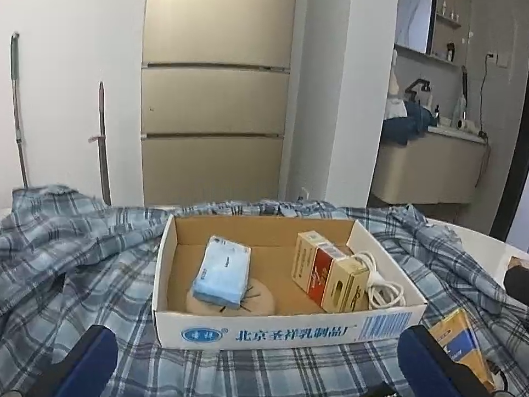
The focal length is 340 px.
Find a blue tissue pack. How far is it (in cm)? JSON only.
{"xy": [224, 274], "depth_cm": 29.0}
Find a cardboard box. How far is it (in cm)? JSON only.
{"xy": [300, 323], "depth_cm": 25.7}
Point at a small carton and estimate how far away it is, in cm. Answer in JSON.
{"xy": [333, 279], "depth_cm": 30.5}
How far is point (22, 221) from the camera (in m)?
0.359
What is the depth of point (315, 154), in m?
1.543
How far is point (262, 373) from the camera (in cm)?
24.9
